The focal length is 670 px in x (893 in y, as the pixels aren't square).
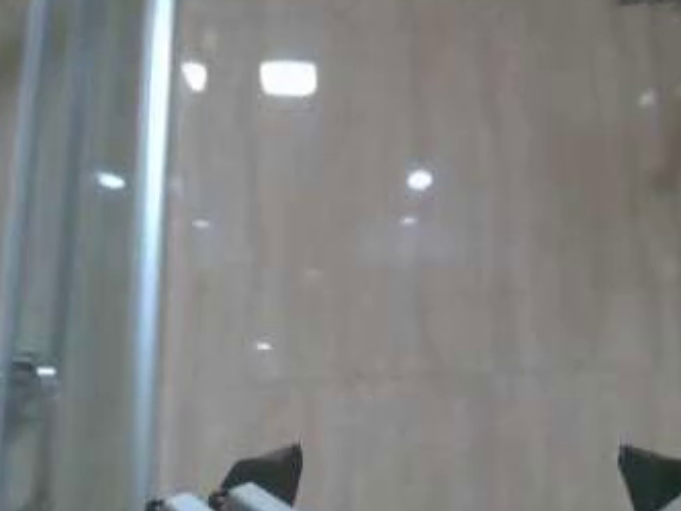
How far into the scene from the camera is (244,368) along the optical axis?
1.359m

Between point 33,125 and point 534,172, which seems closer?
point 33,125

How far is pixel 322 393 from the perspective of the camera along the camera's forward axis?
4.430ft

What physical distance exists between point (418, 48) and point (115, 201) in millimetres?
683

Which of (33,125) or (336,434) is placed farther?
(336,434)

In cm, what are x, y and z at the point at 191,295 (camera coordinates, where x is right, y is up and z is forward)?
(-29.1, -5.8, 138.9)

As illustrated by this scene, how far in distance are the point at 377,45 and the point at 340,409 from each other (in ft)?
2.008

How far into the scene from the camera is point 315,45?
1503mm

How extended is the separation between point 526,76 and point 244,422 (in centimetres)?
83.9

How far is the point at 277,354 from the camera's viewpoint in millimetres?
1365

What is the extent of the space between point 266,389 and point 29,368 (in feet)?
1.620

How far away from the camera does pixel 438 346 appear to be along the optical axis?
1.371 metres

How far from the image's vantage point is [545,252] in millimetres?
1411

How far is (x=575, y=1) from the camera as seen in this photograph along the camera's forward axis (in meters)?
1.533

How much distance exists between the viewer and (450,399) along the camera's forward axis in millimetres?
1348

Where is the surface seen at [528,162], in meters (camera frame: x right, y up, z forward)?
(0.424, 0.158, 1.452)

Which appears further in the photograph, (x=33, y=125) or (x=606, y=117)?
(x=606, y=117)

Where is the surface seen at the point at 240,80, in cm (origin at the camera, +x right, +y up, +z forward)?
(-20.9, 28.6, 148.5)

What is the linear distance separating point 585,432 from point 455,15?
29.88 inches

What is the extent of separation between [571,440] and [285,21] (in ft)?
3.024

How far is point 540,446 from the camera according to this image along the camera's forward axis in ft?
4.359
